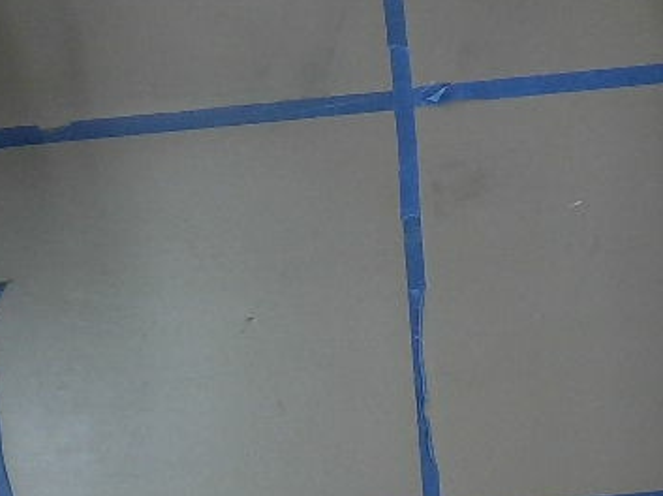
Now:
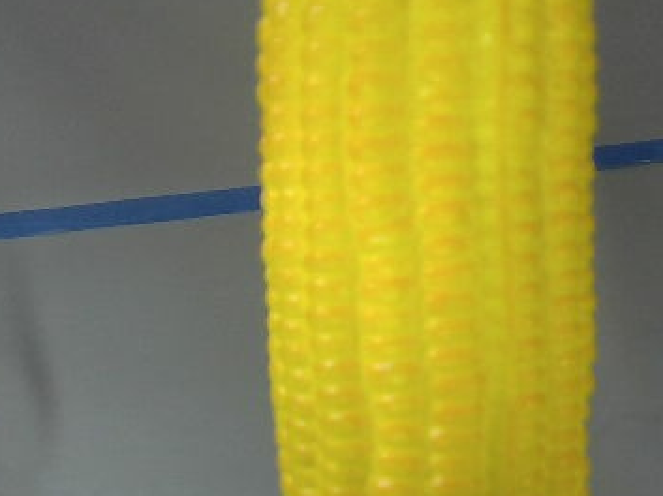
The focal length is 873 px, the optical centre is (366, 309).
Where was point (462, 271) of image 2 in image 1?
out of view
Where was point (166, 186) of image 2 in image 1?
out of view
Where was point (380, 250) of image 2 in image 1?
out of view
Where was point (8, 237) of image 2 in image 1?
out of view
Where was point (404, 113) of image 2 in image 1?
out of view
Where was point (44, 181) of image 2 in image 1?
out of view
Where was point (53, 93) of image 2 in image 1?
out of view
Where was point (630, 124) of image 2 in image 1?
out of view
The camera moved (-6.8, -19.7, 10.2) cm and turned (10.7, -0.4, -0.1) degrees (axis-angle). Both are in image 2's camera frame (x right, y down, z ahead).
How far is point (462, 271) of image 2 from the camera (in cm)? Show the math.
Same point in image 1: out of view, so can't triangulate
Depth by eye ≈ 11.8 cm
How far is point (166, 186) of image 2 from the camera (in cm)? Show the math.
Same point in image 1: out of view, so can't triangulate
Depth by eye ≈ 35.3 cm
